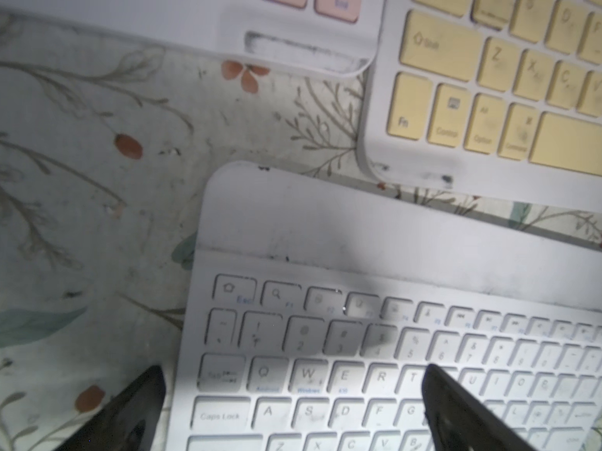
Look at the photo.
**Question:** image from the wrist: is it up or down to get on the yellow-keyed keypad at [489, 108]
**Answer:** up

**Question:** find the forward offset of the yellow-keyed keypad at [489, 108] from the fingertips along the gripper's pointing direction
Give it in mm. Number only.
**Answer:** 43

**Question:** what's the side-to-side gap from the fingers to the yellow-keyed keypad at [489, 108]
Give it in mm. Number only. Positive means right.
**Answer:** 74

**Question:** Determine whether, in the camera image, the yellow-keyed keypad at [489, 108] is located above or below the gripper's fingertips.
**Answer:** above

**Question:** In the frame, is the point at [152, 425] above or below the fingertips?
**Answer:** below

